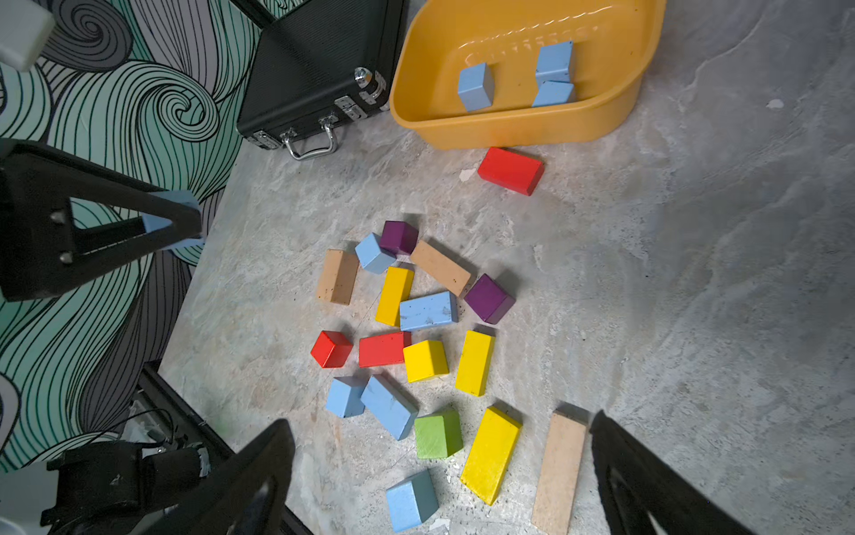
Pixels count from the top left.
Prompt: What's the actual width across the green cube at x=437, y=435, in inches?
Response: 1.6 in

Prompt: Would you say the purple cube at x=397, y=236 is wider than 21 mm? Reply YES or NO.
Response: YES

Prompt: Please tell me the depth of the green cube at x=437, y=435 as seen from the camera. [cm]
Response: 25.5 cm

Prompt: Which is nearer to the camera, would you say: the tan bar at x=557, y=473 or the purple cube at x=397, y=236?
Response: the tan bar

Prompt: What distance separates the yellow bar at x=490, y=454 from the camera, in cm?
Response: 24.3 cm

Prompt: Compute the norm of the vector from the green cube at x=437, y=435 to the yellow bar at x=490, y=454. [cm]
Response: 4.5 cm

